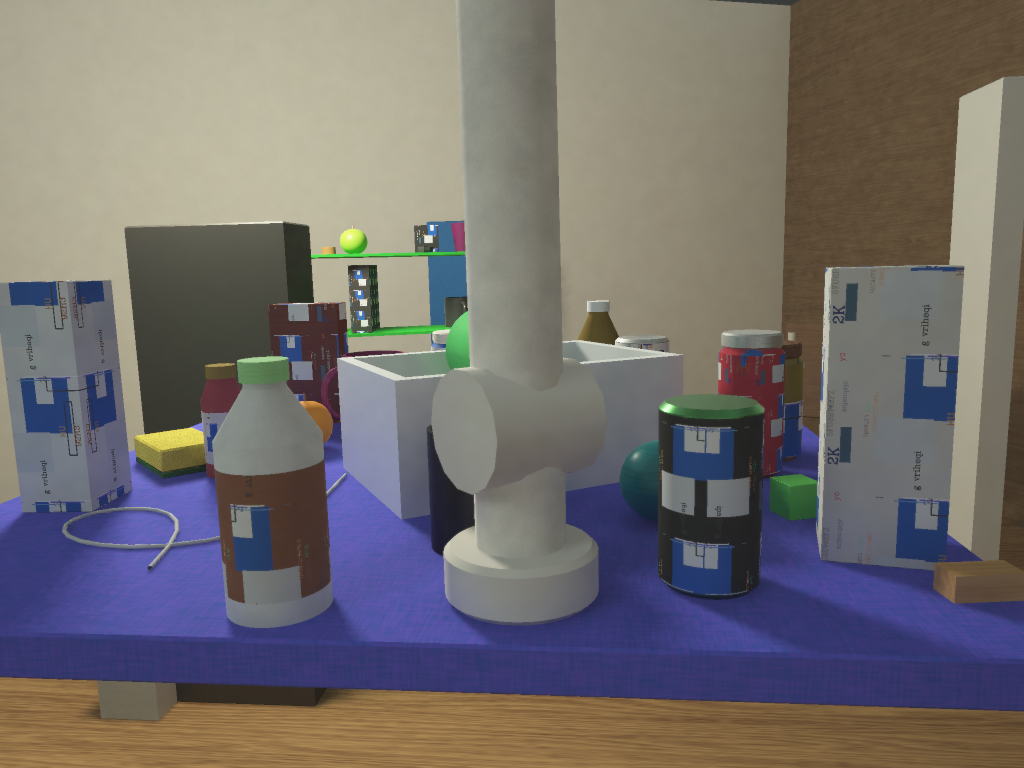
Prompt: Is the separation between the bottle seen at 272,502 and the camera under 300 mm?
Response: No

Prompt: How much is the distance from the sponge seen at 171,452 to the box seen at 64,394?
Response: ~146 mm

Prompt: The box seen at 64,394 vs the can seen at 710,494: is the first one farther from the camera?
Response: Yes

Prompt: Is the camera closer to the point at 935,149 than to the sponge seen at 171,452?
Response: No

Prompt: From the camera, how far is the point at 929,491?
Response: ~514 mm

